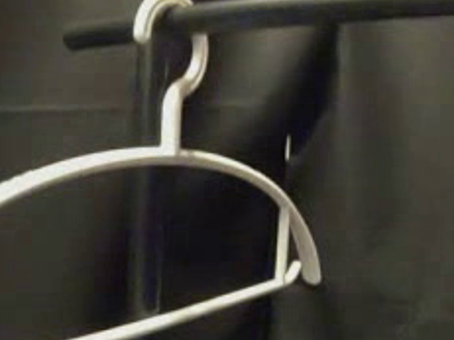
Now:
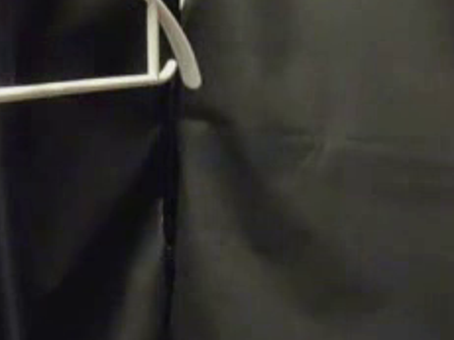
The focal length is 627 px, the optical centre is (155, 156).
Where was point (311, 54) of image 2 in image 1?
[413, 219]
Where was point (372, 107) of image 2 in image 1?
out of view
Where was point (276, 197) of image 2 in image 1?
out of view
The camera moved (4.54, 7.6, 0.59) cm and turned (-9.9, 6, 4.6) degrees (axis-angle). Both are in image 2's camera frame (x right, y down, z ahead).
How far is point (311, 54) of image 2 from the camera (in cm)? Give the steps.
Match in image 1: (413, 219)
Lens distortion: too large to triangulate
Estimated depth: about 69.7 cm
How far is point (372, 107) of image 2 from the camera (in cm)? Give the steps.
Match in image 1: out of view, so can't triangulate
Estimated depth: about 66.0 cm
